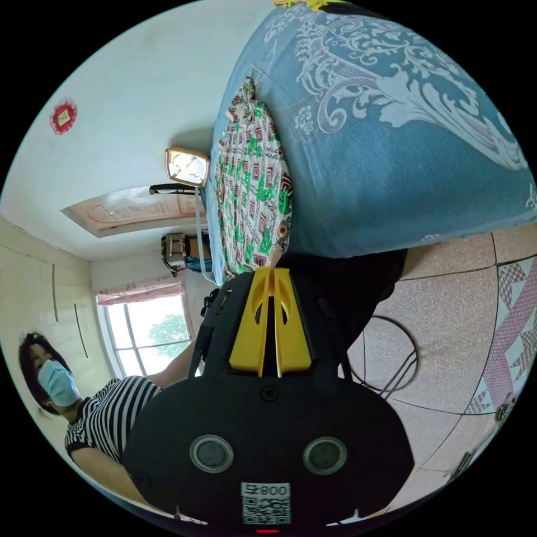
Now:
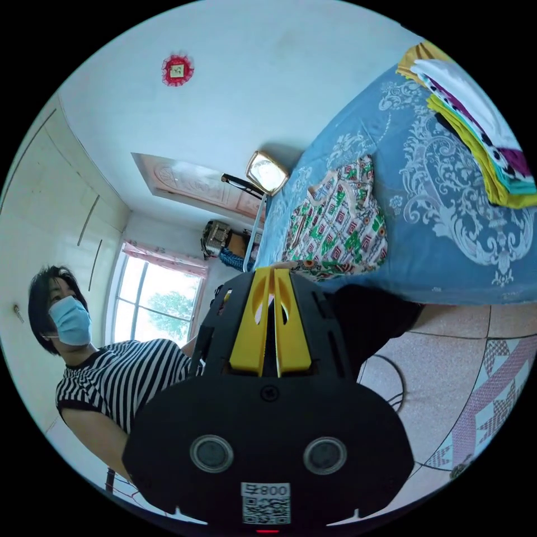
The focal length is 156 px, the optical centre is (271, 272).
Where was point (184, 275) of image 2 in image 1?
[164, 299]
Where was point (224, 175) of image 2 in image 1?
[151, 188]
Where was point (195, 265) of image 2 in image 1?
[169, 286]
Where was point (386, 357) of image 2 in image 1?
[383, 316]
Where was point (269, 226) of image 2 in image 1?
[210, 219]
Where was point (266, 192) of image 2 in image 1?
[196, 185]
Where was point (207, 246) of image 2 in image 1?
[170, 263]
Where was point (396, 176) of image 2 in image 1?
[294, 87]
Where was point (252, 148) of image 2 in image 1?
[162, 149]
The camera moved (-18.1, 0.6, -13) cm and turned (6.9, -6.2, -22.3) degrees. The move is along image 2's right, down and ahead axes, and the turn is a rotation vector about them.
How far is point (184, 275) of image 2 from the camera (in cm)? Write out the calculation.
In image 1: (164, 299)
Lens distortion: too large to triangulate
Depth by eye ≈ 345.8 cm
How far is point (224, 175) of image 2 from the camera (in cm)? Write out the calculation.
In image 1: (151, 188)
Lens distortion: too large to triangulate
Depth by eye ≈ 161.2 cm
